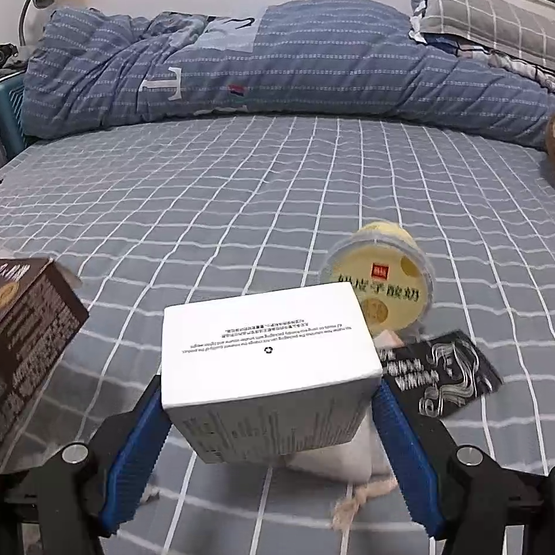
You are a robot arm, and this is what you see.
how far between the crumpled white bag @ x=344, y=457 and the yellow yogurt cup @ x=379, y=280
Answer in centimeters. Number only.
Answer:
12
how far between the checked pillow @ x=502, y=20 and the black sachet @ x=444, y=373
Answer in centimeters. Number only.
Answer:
90
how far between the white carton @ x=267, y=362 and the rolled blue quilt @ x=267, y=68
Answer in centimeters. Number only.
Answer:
78
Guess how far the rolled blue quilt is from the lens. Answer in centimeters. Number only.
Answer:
70
